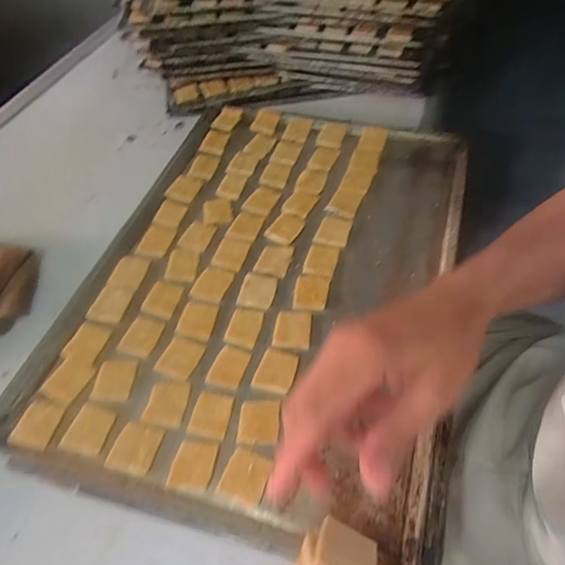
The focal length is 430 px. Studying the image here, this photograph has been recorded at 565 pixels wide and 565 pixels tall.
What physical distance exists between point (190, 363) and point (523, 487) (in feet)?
1.027

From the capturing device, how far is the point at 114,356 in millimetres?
384

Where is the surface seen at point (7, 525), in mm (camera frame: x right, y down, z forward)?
(-211, 186, 344)

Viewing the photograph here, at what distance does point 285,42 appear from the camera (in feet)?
2.107

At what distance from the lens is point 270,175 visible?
1.686 feet

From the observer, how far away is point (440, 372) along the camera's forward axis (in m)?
0.238

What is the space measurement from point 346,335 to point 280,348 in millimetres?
137

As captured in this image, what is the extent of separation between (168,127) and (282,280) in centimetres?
37.5

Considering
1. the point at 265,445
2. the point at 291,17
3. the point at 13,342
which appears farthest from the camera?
the point at 291,17

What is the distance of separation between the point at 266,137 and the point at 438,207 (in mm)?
237

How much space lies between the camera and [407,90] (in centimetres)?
61.6

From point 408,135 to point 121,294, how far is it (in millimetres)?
382

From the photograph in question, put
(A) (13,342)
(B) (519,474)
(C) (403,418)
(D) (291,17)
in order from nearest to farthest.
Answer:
(C) (403,418), (B) (519,474), (A) (13,342), (D) (291,17)

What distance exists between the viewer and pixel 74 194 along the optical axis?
580 mm

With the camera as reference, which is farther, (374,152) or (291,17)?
(291,17)

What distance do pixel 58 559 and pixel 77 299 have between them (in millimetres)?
216

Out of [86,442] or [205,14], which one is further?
[205,14]

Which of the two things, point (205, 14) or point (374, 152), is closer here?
point (374, 152)

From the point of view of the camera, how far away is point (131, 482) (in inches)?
12.64

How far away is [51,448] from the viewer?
13.49 inches

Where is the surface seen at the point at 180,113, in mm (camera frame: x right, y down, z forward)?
(-155, -259, 671)

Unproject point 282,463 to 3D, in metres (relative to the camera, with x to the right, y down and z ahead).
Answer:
(0.001, 0.095, 0.225)

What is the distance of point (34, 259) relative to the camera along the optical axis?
1.610ft
